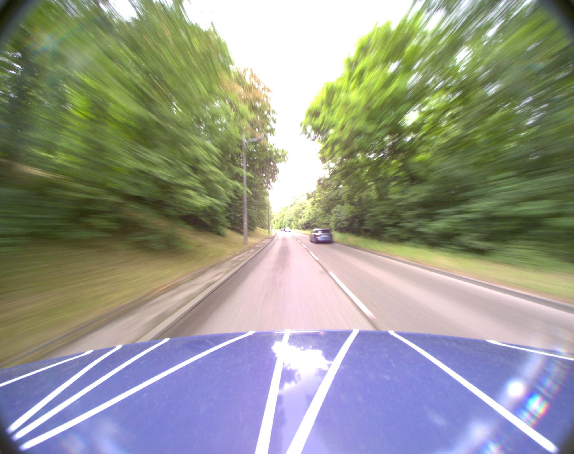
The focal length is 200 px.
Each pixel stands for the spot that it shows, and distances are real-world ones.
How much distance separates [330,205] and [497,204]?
27029 mm

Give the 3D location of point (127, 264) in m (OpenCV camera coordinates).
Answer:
(-4.72, 1.04, 5.94)

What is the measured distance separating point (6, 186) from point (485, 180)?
15.3 m

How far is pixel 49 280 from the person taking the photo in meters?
4.06

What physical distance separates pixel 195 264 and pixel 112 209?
10.8 feet

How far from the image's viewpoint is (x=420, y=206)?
10205 mm

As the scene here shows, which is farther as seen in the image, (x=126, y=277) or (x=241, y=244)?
(x=241, y=244)

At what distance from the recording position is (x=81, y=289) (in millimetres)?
4229

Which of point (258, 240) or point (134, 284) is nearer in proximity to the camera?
point (134, 284)

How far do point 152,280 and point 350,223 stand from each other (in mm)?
19358

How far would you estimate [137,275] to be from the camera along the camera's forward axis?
221 inches

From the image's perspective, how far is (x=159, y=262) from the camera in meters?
7.02

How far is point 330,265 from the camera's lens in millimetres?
8810

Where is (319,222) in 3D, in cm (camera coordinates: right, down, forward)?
(563, -131, 3635)

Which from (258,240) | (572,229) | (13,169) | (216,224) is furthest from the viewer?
(258,240)

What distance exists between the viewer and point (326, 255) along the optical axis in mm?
11746

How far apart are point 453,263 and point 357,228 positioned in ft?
48.7

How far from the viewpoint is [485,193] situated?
6.63m

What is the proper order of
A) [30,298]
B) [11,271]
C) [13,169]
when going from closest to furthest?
[30,298] < [11,271] < [13,169]

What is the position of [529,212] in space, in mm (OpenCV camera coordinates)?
(6181, -433, 5157)

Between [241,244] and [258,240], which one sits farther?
[258,240]

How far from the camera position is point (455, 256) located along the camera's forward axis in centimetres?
779

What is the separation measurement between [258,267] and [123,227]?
18.6ft
